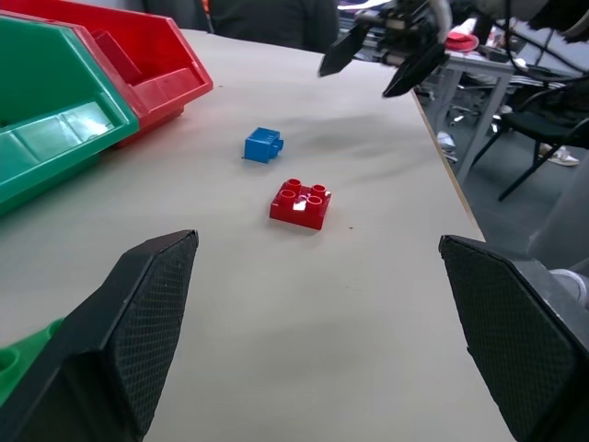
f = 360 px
Camera distance of the spot at pixel (536, 302) in centimetres? Return JSON.
Answer: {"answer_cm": 6.4}
Does the spot at pixel (279, 358) or the spot at pixel (151, 326) sit farther from the camera? Return JSON.
Answer: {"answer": "spot at pixel (279, 358)"}
Give me the depth of the spot at pixel (305, 288). [centimetres] Return JSON.
Answer: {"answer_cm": 17.0}
What distance separates the spot at pixel (540, 348) from the camera in centimetres? Return JSON.
Answer: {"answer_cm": 6.2}
Need to know the nearer one: the spot at pixel (155, 296) or the spot at pixel (137, 71). Return JSON.
Answer: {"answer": "spot at pixel (155, 296)"}
Could you tell me how far apart the spot at pixel (137, 71) and the spot at pixel (305, 288) really are in centimetres? Return JSON.
Answer: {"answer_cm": 19.3}
If I drew a straight line from the spot at pixel (155, 296) to the spot at pixel (540, 348), how long would it be in centimetres? Return JSON.
Answer: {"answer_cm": 7.2}
Calculate the distance from the spot at pixel (536, 302) to the spot at pixel (151, 326). [centimetres] Return JSON.
Answer: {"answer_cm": 7.2}
